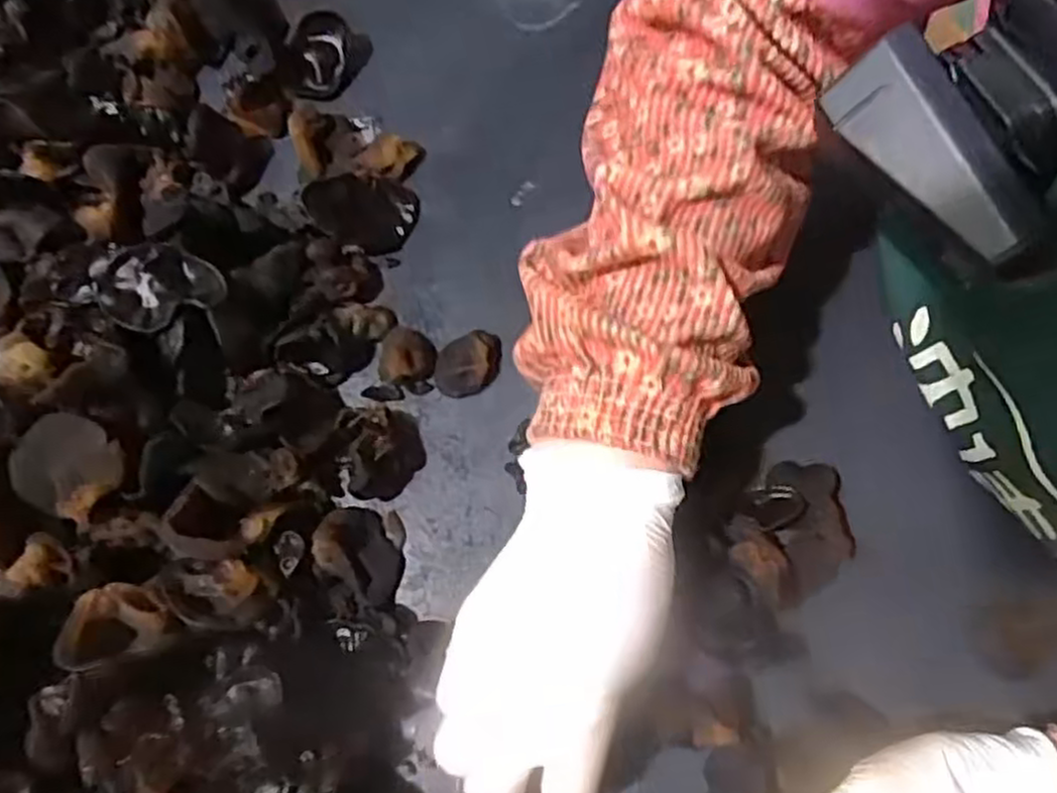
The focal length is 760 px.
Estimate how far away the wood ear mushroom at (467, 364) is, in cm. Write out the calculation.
Endpoints: (435, 363), (501, 363)
Real size ~ 3.2 cm
Apparent size = 501 - 435 = 66 px
Distance from the camera = focal length * real size / apparent size = 760 * 3.2 / 66 = 36.8 cm
